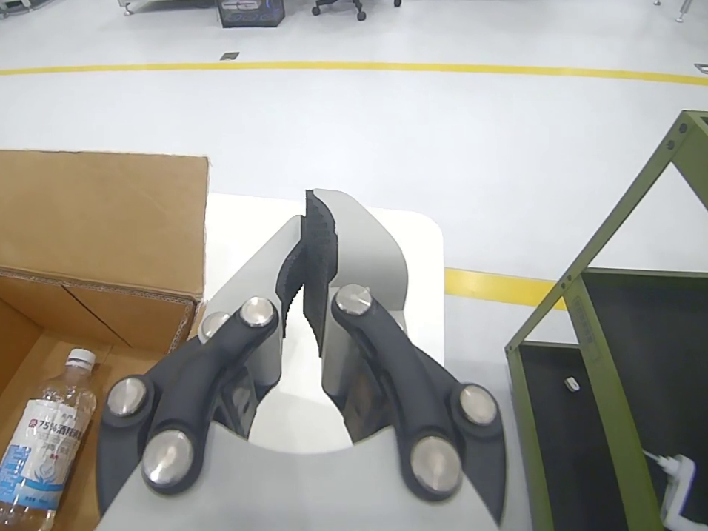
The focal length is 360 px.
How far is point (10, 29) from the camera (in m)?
3.46
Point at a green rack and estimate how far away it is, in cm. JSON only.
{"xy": [677, 363], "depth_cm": 51.3}
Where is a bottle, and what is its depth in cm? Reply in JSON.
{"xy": [25, 491], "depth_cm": 30.3}
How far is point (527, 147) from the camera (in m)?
1.53
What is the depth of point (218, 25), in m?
2.84
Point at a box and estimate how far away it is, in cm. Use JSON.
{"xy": [78, 249], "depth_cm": 32.3}
